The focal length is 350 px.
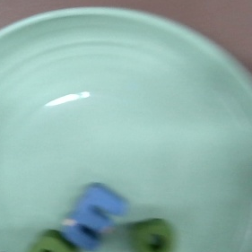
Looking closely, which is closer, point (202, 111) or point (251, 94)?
point (251, 94)

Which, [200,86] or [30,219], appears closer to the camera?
[200,86]

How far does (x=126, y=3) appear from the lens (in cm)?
18.6

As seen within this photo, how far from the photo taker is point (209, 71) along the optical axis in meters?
0.170

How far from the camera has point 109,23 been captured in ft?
0.548

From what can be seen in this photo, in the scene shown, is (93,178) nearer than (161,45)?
No

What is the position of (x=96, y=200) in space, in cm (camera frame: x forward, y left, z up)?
(19.2, 1.6, -4.2)

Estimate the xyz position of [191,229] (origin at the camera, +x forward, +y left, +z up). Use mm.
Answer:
(199, -38, -60)

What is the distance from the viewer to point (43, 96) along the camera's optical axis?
191 mm

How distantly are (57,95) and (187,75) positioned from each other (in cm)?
7.0

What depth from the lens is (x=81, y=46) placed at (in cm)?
18.1

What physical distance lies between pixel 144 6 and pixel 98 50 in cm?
3.4

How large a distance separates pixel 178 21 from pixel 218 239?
123 millimetres

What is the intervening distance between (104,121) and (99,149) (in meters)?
0.016

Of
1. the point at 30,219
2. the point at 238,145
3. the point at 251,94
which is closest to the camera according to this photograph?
the point at 251,94

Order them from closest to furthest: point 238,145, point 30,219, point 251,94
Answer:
1. point 251,94
2. point 238,145
3. point 30,219

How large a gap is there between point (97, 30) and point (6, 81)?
5.7cm

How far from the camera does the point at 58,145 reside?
196 mm

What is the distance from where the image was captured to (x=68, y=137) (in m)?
0.195

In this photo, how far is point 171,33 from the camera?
6.37 inches

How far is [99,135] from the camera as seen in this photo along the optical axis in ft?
0.635

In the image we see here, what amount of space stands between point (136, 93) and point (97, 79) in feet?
0.073

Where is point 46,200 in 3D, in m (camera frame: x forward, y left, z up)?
(0.202, 0.046, -0.044)
